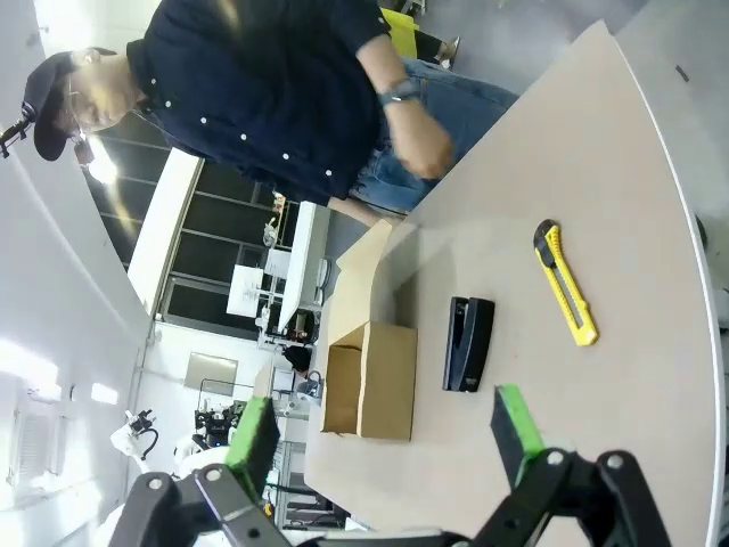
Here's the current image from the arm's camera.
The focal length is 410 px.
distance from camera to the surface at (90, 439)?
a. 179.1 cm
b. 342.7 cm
b
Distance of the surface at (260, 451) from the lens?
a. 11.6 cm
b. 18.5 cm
a
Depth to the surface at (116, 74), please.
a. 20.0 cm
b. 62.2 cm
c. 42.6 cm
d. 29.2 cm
b
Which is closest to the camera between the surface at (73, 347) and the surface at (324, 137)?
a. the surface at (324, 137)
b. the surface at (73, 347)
a
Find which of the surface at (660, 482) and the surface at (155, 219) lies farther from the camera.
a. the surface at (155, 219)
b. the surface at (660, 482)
a
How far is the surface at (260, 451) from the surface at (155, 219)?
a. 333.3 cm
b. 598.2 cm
b
